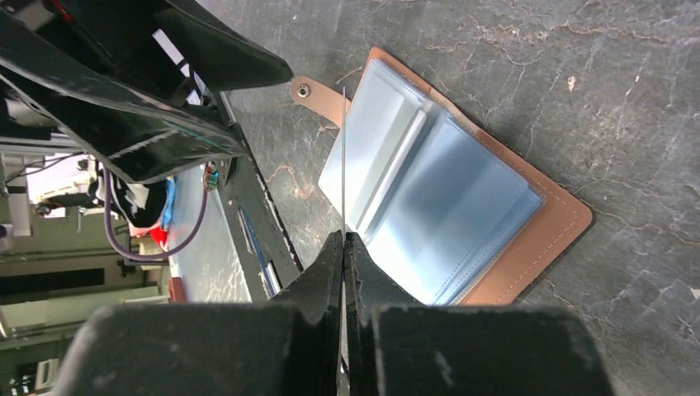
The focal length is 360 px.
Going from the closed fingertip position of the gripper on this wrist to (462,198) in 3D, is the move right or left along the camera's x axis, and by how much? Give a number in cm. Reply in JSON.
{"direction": "right", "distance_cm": 5.4}

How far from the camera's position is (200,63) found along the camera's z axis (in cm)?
23.7

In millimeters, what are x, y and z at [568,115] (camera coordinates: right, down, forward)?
(84, -32, 135)

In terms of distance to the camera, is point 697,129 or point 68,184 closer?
point 697,129

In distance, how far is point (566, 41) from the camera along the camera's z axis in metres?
0.135

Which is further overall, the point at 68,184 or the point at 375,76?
the point at 68,184

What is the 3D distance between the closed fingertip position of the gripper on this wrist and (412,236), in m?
0.054

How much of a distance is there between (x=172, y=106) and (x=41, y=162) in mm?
768

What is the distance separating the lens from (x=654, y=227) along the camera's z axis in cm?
11.4

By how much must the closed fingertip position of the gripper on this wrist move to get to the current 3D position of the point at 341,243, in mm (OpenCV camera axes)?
(-1, -1, -24)

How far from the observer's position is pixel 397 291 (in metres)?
0.083

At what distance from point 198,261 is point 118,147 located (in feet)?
1.586

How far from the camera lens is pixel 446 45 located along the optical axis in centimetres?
18.3

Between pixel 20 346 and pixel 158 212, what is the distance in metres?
5.496

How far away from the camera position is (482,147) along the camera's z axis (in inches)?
6.03

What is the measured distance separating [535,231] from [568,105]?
5.0 centimetres

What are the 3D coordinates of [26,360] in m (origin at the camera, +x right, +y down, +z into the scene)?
(-4.049, 2.033, 4.459)

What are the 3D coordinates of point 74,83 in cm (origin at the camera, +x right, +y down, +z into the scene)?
(-12.9, -5.4, 16.6)

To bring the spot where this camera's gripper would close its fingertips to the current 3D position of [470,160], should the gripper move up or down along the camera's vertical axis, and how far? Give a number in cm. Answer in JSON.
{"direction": "up", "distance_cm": 3.4}

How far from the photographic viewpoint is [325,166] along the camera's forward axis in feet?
0.858

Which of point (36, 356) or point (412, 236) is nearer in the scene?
point (412, 236)

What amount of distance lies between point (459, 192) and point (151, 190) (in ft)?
2.903

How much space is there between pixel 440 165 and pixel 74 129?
188 mm

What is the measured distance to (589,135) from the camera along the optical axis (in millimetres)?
129

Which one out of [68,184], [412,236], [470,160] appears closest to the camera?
[470,160]

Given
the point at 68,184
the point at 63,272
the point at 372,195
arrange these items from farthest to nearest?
the point at 63,272
the point at 68,184
the point at 372,195

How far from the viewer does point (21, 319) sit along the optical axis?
4.609m
